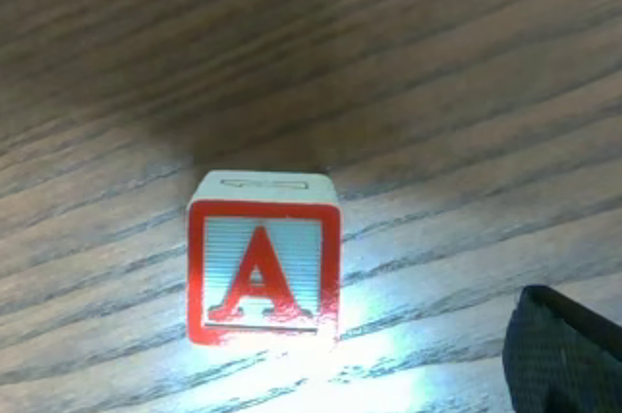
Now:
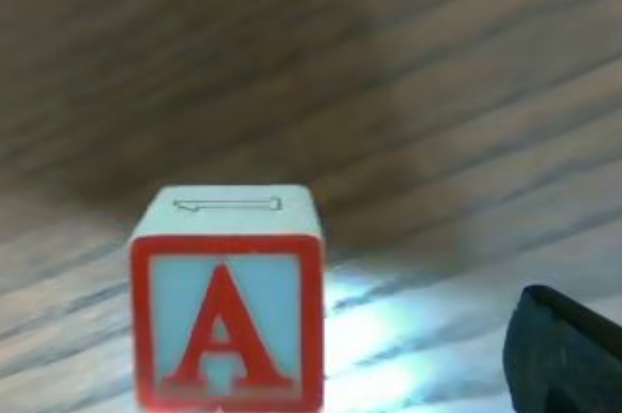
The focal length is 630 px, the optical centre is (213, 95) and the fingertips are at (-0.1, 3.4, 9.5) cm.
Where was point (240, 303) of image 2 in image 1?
[274, 256]
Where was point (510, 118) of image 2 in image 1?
[499, 127]
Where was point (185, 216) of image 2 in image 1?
[232, 188]
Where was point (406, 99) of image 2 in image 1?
[414, 107]
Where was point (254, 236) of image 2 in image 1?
[287, 204]
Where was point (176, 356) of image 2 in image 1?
[220, 299]
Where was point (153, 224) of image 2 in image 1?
[205, 193]
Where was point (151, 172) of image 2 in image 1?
[200, 158]
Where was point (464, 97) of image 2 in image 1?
[461, 108]
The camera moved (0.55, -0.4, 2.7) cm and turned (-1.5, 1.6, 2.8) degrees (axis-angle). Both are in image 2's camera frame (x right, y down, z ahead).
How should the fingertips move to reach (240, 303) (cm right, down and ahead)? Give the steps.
In image 1: (274, 256)
Lens distortion: small
Without the rotation = (274, 256) rotated by (1.5, -1.6, -2.8) degrees = (263, 235)
Parallax in y = 235 - 303 = -68 px
Pixels from centre = 235 - 95 = 140 px
Depth = (focal length × move down - pixels from centre × move ahead) / parallax = (630 × (-0.4) - 140 × 2.7) / (-68) = (-252 - 378) / (-68) = -630 / (-68) = 9.3 cm
Right of the camera = (x - centre x) × depth / focal length = (240 - 213) × 9.3 / 630 = 0.4 cm
Down from the camera = (y - centre y) × depth / focal length = (303 - 95) × 9.3 / 630 = 3.1 cm
From the fingertips = (right, down, depth) - fingertips = (0.4, 3.1, 9.3) - (-0.1, 3.4, 9.5) = (0.5, -0.3, -0.2) cm
If I closed now, would that point be between the fingertips? yes
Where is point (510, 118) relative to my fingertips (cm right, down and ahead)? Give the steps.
In image 1: (499, 127)
Lens distortion: small
Without the rotation = (499, 127) rotated by (1.5, -1.6, -2.8) degrees = (479, 97)
Parallax in x = 479 - 510 = -31 px
Pixels from centre = 479 - 213 = 266 px
Depth = (focal length × move right - pixels from centre × move ahead) / parallax = (630 × 0.55 - 266 × 2.7) / (-31) = (346.5 - 718.2) / (-31) = -371.7 / (-31) = 12.0 cm
Right of the camera = (x - centre x) × depth / focal length = (510 - 213) × 12.0 / 630 = 5.7 cm
Down from the camera = (y - centre y) × depth / focal length = (118 - 95) × 12.0 / 630 = 0.4 cm
From the fingertips = (right, down, depth) - fingertips = (5.7, 0.4, 12.0) - (-0.1, 3.4, 9.5) = (5.8, -3.0, 2.5) cm
If I closed now, would that point be between the fingertips? no
